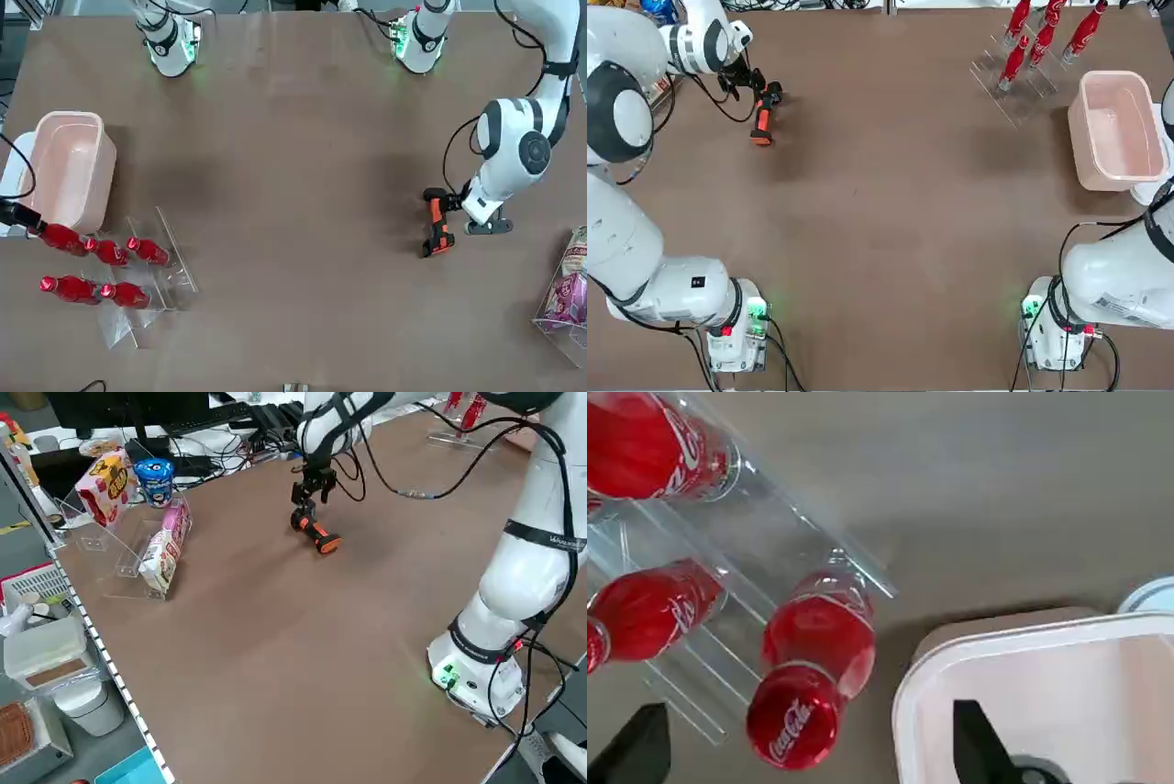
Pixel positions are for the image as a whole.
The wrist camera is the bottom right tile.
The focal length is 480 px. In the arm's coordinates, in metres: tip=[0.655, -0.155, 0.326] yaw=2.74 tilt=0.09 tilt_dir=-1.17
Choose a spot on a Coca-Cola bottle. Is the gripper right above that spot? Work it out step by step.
Coca-Cola bottle: pixel (811, 671)
Where the gripper would land: (814, 704)
Gap right in the image ≈ -0.002 m
Gap up in the image ≈ 0.011 m
Image right, in the arm's axes = (cos(yaw), sin(yaw)) = (cos(2.74), sin(2.74)) = (-0.920, 0.391)
Image up, in the arm's axes = (-sin(yaw), cos(yaw)) = (-0.391, -0.920)
Move = gap right × image right + gap up × image up = -0.002 × (-0.920, 0.391) + 0.011 × (-0.391, -0.920) = (-0.002, -0.011) m
New position = tip + move = (0.655, -0.155) + (-0.002, -0.011) = (0.653, -0.166) m
Distance to move = √((-0.002)² + (-0.011)²) = 0.011 m
Lined up (within 0.02 m)? 0.011 < 0.02, so yes
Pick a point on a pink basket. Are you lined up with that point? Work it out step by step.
Pink basket: pixel (1065, 734)
Where the gripper would land: (814, 704)
Gap right in the image ≈ 0.202 m
Gap up in the image ≈ -0.156 m
Image right, in the arm's axes = (cos(yaw), sin(yaw)) = (cos(2.74), sin(2.74)) = (-0.920, 0.391)
Image up, in the arm's axes = (-sin(yaw), cos(yaw)) = (-0.391, -0.920)
Move = gap right × image right + gap up × image up = 0.202 × (-0.920, 0.391) + (-0.156) × (-0.391, -0.920) = (-0.125, 0.223) m
New position = tip + move = (0.655, -0.155) + (-0.125, 0.223) = (0.530, 0.068) m
Distance to move = √((-0.125)² + 0.223²) = 0.256 m
Lined up (within 0.02 m)? 0.256 ≥ 0.02, so no
